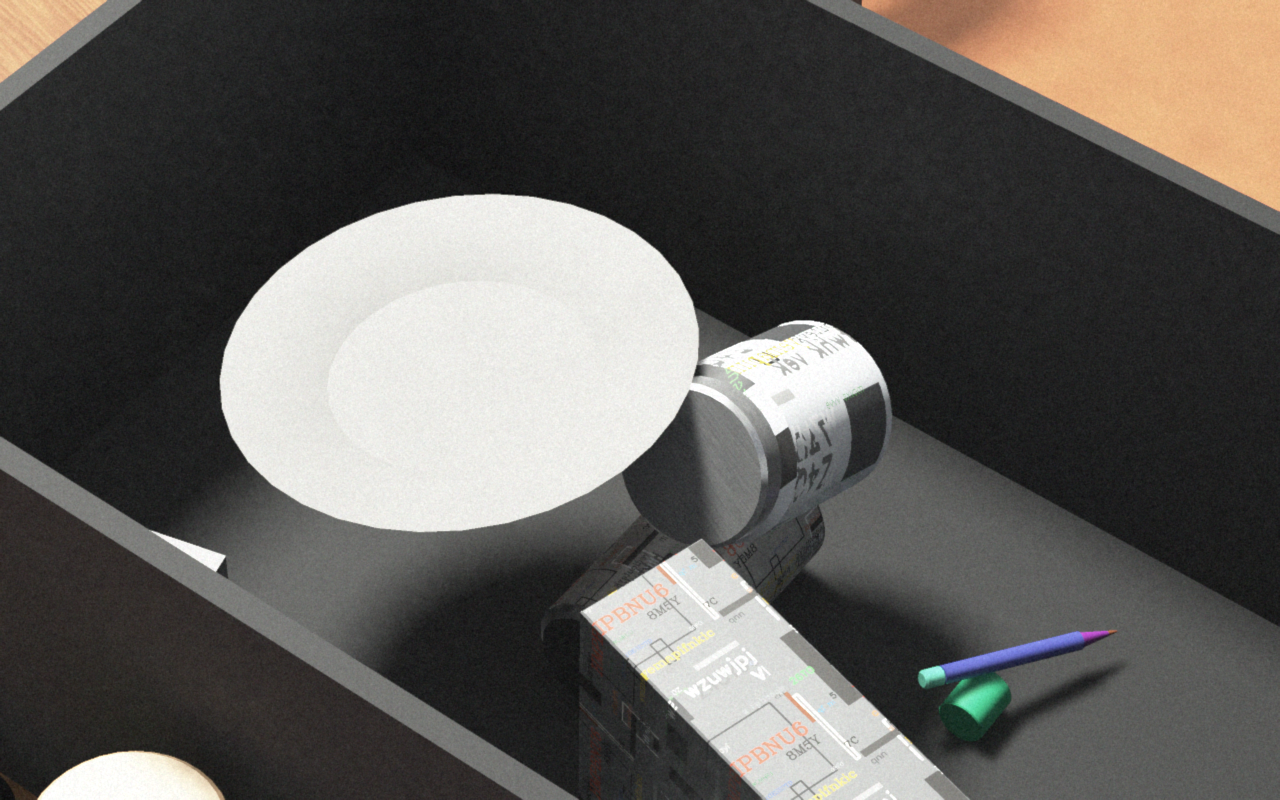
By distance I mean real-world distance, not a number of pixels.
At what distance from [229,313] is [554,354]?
26.8 cm

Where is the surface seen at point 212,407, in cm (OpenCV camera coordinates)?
(-19.5, 0.3, 151.8)

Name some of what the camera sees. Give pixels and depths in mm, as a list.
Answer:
- plate (459, 363): 1340 mm
- cylinder (975, 706): 1387 mm

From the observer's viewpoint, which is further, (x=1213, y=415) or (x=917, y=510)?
(x=917, y=510)

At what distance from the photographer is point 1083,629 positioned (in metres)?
1.442

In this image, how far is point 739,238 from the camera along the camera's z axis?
59.52 inches

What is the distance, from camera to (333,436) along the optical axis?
1.314m

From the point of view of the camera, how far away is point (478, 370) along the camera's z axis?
1.336 meters

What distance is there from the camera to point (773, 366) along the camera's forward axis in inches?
52.29

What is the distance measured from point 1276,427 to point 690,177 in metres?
0.298

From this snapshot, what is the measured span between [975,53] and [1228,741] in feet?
5.311

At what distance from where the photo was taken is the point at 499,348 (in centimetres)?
134.4

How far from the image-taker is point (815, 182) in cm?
145.4

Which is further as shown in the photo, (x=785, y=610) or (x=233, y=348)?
(x=785, y=610)

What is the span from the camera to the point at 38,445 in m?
1.471

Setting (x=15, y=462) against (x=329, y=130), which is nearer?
(x=15, y=462)

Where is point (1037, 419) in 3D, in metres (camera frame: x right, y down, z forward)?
(0.174, 0.009, 1.460)

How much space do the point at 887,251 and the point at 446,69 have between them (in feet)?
0.817
